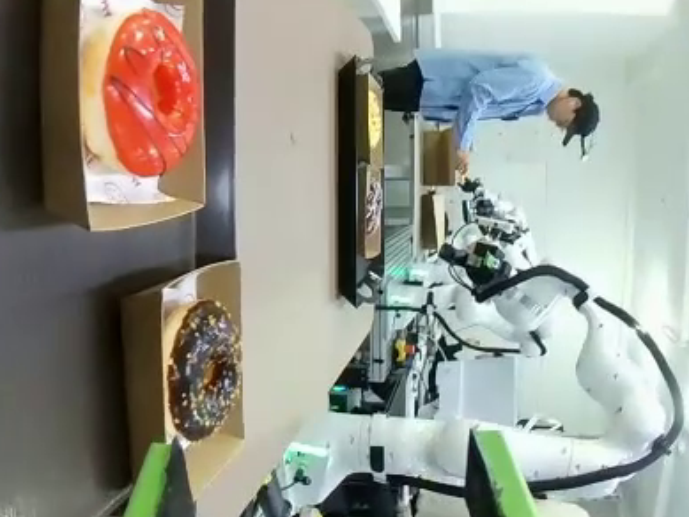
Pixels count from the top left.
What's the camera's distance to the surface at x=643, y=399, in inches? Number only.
40.6
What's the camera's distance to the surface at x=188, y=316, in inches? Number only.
15.7
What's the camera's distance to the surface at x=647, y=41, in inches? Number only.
169.2
